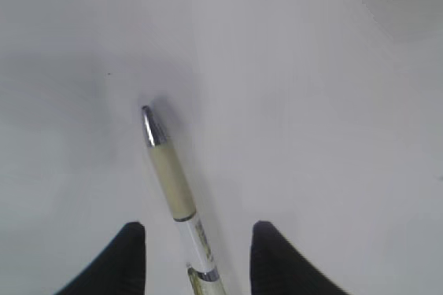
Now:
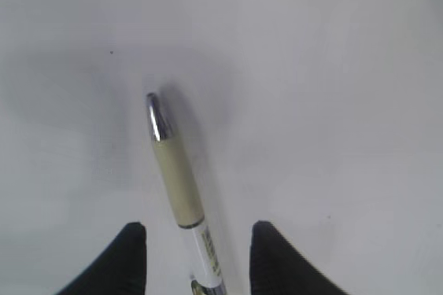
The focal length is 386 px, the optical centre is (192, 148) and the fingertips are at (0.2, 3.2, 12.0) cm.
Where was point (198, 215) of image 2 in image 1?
[191, 209]
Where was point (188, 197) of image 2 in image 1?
[181, 194]
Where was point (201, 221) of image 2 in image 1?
[193, 214]
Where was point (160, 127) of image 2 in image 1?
[154, 134]
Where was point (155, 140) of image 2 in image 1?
[150, 146]
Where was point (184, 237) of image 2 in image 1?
[179, 229]
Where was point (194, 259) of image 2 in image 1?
[189, 249]
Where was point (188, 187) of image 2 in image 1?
[181, 185]
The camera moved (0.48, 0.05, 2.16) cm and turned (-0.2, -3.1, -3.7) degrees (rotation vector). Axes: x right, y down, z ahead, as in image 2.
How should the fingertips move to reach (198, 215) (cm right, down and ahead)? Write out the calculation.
Match in image 1: (191, 209)
Lens distortion: small
With the camera's turn undone = (191, 209) rotated by (0.2, 3.1, 3.7) degrees = (208, 208)
Disparity in x = 208 - 198 = 10 px
Pixels from centre = 208 - 192 = 16 px
Depth = (focal length × move right - pixels from centre × move ahead) / disparity = (386 × 0.48 - 16 × 2.16) / 10 = (185.28 - 34.56) / 10 = 150.72 / 10 = 15.1 cm
Right of the camera = (x - centre x) × depth / focal length = (198 - 192) × 15.1 / 386 = 0.2 cm
Down from the camera = (y - centre y) × depth / focal length = (215 - 148) × 15.1 / 386 = 2.6 cm
From the fingertips = (right, down, depth) - fingertips = (0.2, 2.6, 15.1) - (0.2, 3.2, 12.0) = (0.0, -0.6, 3.1) cm
Would the fingertips close on that exact spot? no
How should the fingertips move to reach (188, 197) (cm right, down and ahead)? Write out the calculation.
Match in image 1: (181, 194)
Lens distortion: small
With the camera's turn undone = (181, 194) rotated by (0.2, 3.1, 3.7) degrees = (199, 192)
Disparity in x = 199 - 188 = 11 px
Pixels from centre = 199 - 192 = 7 px
Depth = (focal length × move right - pixels from centre × move ahead) / disparity = (386 × 0.48 - 7 × 2.16) / 11 = (185.28 - 15.12) / 11 = 170.16 / 11 = 15.5 cm
Right of the camera = (x - centre x) × depth / focal length = (188 - 192) × 15.5 / 386 = -0.2 cm
Down from the camera = (y - centre y) × depth / focal length = (197 - 148) × 15.5 / 386 = 2.0 cm
From the fingertips = (right, down, depth) - fingertips = (-0.2, 2.0, 15.5) - (0.2, 3.2, 12.0) = (-0.4, -1.2, 3.5) cm
Would the fingertips close on that exact spot? no
